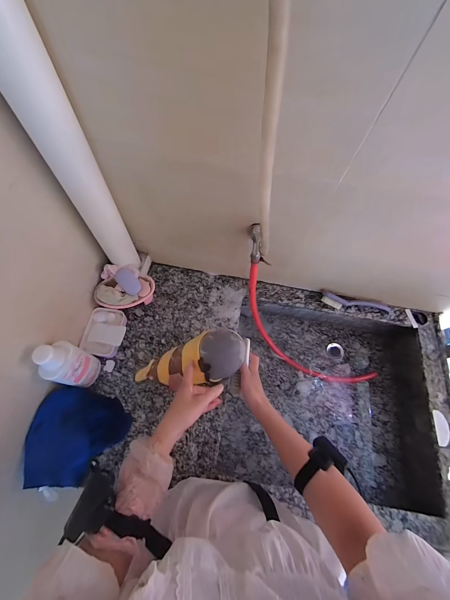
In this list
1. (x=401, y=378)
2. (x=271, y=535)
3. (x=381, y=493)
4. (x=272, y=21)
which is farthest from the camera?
(x=401, y=378)

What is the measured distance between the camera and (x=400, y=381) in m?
0.863

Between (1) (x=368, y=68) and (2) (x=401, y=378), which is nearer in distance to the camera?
(1) (x=368, y=68)

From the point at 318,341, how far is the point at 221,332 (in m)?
0.477

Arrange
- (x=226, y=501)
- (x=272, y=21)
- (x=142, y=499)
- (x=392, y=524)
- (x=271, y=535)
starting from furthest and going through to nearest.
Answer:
(x=392, y=524) > (x=226, y=501) > (x=142, y=499) > (x=271, y=535) > (x=272, y=21)

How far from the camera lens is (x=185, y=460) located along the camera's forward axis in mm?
611

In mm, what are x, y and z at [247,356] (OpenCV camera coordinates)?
(54, 133, 611)

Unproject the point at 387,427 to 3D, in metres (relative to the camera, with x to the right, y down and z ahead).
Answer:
(0.511, 0.400, 0.818)

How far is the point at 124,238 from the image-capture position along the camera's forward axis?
643 mm

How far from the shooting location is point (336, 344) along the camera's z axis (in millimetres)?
899

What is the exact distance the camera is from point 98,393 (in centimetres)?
64.2

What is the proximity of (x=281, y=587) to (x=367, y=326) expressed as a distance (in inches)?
31.94

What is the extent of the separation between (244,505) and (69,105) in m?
0.699

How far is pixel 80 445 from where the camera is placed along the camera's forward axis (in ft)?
1.863

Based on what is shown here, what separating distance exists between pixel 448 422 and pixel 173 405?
0.739 meters

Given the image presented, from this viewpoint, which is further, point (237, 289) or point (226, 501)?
point (237, 289)

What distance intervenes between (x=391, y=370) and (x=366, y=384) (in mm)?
123

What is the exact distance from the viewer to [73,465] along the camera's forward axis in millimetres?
548

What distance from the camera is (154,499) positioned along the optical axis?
15.35 inches

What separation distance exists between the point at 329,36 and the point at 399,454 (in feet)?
3.304

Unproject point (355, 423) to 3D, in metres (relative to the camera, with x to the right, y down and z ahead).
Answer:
(0.412, 0.390, 0.823)

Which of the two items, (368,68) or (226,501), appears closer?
(368,68)

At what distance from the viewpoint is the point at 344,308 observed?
2.632ft
